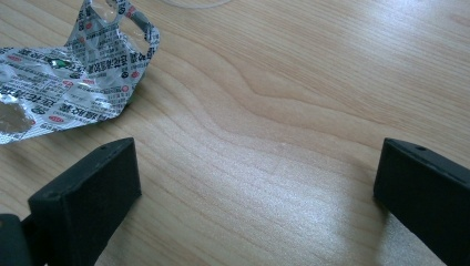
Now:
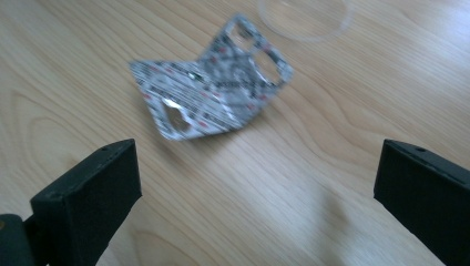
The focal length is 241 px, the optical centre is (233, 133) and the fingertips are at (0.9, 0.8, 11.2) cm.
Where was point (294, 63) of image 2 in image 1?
[187, 33]
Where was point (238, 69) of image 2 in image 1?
[106, 45]
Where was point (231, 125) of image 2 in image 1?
[102, 115]
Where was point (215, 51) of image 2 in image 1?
[81, 28]
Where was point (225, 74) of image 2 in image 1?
[94, 55]
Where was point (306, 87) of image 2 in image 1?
[202, 57]
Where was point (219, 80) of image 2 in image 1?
[90, 63]
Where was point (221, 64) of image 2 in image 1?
[89, 43]
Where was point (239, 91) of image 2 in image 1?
[111, 72]
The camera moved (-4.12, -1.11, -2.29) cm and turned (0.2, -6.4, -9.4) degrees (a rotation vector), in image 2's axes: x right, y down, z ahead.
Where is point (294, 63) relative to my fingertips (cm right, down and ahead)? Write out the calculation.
In image 1: (187, 33)
Lens distortion: small
Without the rotation = (187, 33) rotated by (-0.2, 6.4, 9.4) degrees = (231, 31)
Disparity in x = 231 - 294 = -63 px
Pixels from centre = 231 - 233 = -2 px
Depth = (focal length * move right - pixels from centre * move ahead) / disparity = (241 * (-4.12) - (-2) * (-2.29)) / (-63) = (-992.92 - 4.58) / (-63) = -997.5 / (-63) = 15.8 cm
Right of the camera = (x - centre x) * depth / focal length = (294 - 233) * 15.8 / 241 = 4.0 cm
Down from the camera = (y - centre y) * depth / focal length = (63 - 133) * 15.8 / 241 = -4.6 cm
From the fingertips = (right, down, depth) - fingertips = (4.0, -4.6, 15.8) - (0.9, 0.8, 11.2) = (3.1, -5.4, 4.6) cm
Would closing now pinch that exact spot? no
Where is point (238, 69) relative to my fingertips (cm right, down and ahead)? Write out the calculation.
In image 1: (106, 45)
Lens distortion: small
Without the rotation = (106, 45) rotated by (-0.2, 6.4, 9.4) degrees = (154, 34)
Disparity in x = 154 - 238 = -84 px
Pixels from centre = 154 - 233 = -79 px
Depth = (focal length * move right - pixels from centre * move ahead) / disparity = (241 * (-4.12) - (-79) * (-2.29)) / (-84) = (-992.92 - 180.91) / (-84) = -1173.83 / (-84) = 14.0 cm
Right of the camera = (x - centre x) * depth / focal length = (238 - 233) * 14.0 / 241 = 0.3 cm
Down from the camera = (y - centre y) * depth / focal length = (69 - 133) * 14.0 / 241 = -3.7 cm
From the fingertips = (right, down, depth) - fingertips = (0.3, -3.7, 14.0) - (0.9, 0.8, 11.2) = (-0.6, -4.5, 2.8) cm
Would closing now pinch that exact spot? no
